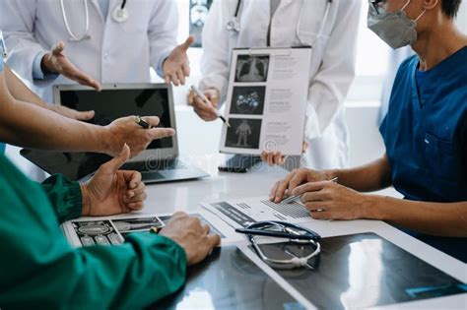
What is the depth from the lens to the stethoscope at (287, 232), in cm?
100.0
